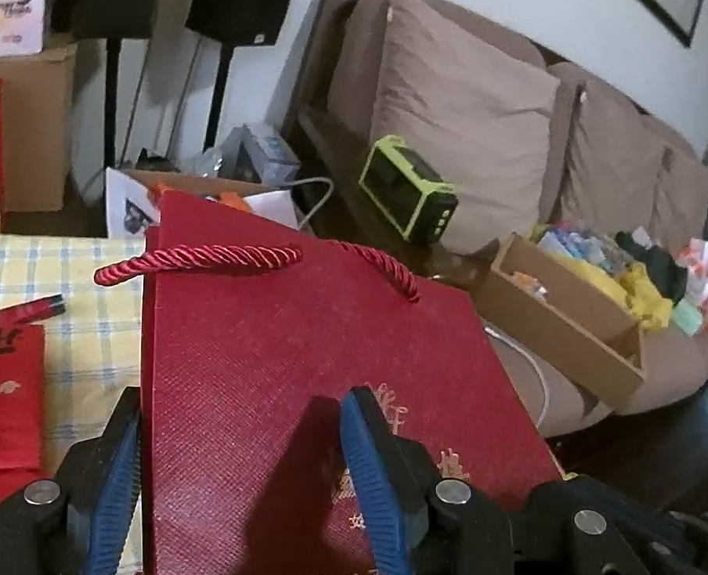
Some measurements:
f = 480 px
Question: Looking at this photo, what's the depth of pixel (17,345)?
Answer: ~25.8 cm

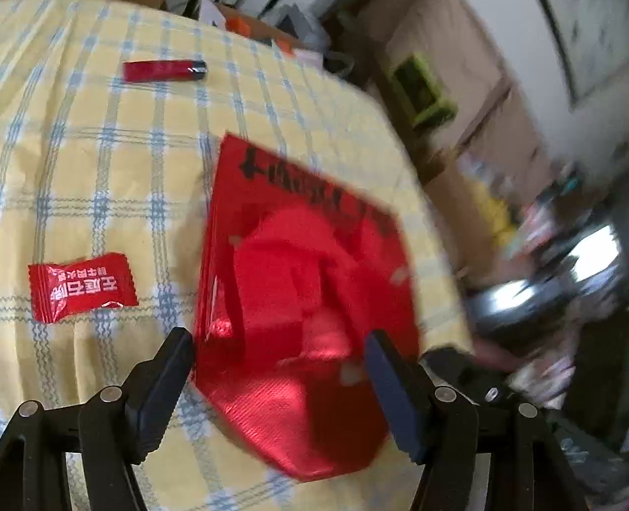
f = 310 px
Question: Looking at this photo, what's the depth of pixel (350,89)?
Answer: ~34.4 cm

